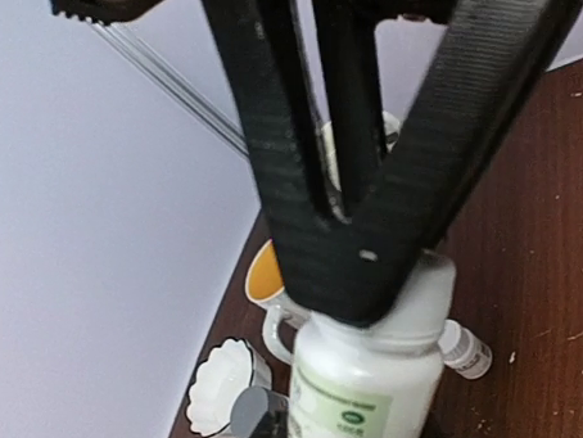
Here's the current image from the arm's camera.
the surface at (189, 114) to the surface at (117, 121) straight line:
15.3 cm.
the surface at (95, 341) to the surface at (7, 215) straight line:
23.7 cm.
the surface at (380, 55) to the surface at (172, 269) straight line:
48.9 cm.
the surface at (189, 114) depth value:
82.7 cm.
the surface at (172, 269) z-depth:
73.3 cm.
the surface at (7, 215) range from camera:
57.3 cm.
